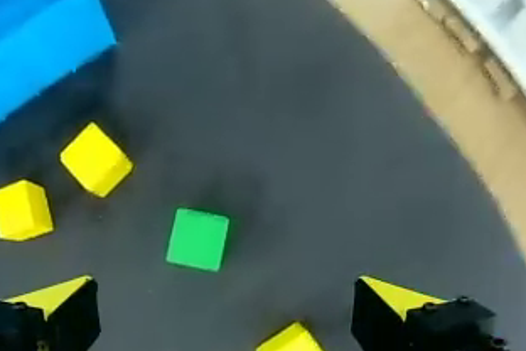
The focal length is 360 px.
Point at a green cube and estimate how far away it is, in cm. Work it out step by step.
Position in the image: (199, 233)
Endpoints: (170, 234), (225, 245)
Size in pixels = √((225 − 170)² + (245 − 234)²) = 56 px
True size ≈ 3.0 cm
Distance from the camera = focal length × true size / size in pixels = 360 × 3.0 / 56 = 19.3 cm
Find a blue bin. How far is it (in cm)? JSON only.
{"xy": [0, 17], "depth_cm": 25.9}
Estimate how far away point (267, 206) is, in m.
0.22
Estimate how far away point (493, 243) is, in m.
0.22
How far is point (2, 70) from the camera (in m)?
0.19
